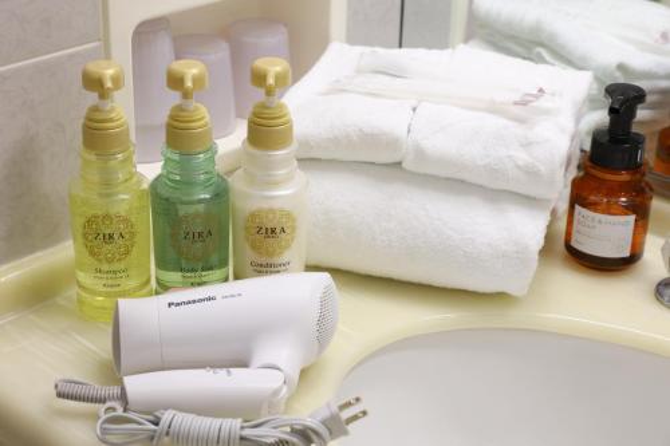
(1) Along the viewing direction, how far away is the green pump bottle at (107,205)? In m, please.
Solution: 1.323 metres
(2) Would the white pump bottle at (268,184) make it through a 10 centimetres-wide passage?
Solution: yep
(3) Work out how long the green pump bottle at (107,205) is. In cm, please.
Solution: 22.3 centimetres
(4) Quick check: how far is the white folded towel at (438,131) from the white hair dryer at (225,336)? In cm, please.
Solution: 29.6 centimetres
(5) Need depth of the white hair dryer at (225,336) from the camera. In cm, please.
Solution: 125.6 centimetres
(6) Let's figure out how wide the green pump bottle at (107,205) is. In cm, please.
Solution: 6.7 centimetres
